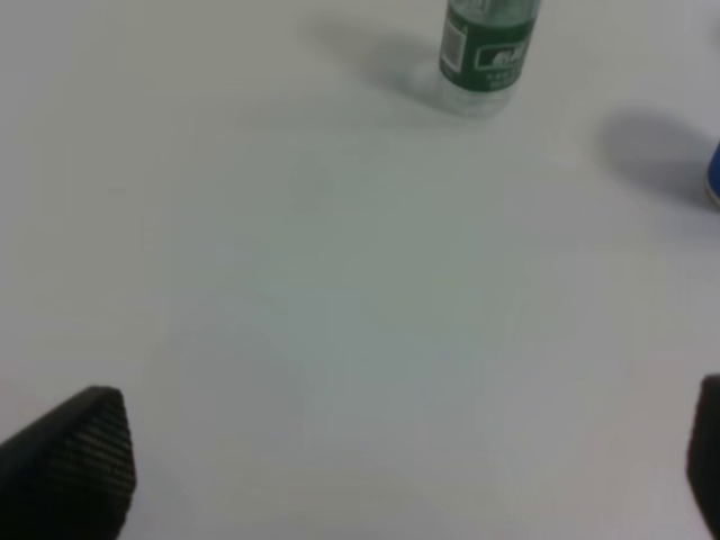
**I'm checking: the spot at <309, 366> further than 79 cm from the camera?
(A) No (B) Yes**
A

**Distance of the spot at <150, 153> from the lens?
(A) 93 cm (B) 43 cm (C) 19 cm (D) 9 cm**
B

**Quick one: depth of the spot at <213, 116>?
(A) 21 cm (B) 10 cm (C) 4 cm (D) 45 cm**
D

